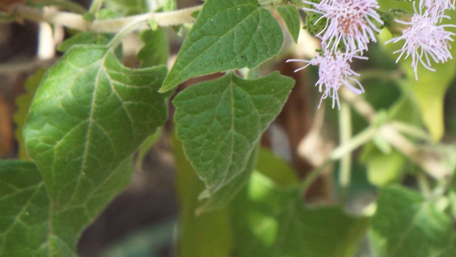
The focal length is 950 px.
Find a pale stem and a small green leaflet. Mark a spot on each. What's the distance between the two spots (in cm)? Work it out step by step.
Pale stem: at (101, 23), depth ≈ 13.6 cm
Small green leaflet: at (91, 124), depth ≈ 12.5 cm
Difference across the image ≈ 1.4 cm
Depth difference = 13.6 − 12.5 = 1.1 cm
Straight-line distance = √(difference across the image² + depth difference²) = √(1.4² + 1.1²) = 1.8 cm
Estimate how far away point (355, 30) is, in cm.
11.4
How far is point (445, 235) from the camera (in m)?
0.155
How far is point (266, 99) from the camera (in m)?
0.119
